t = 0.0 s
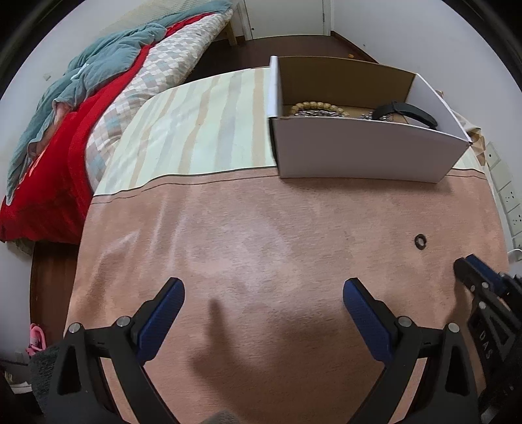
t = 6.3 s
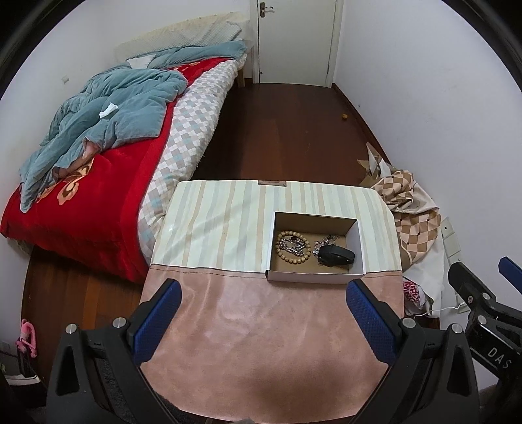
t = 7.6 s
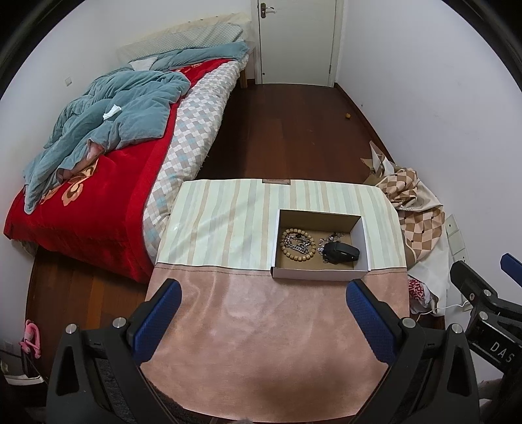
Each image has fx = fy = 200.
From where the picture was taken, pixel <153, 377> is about 10.3 inches away.
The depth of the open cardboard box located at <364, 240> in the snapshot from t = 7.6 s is 13.6 inches.
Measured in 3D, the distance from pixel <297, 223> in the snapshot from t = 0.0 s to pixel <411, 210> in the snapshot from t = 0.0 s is 4.3 inches.
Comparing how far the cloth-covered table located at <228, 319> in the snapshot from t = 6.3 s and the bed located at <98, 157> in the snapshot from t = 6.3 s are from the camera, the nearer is the cloth-covered table.
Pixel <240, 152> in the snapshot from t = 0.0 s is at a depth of 7.6 inches.
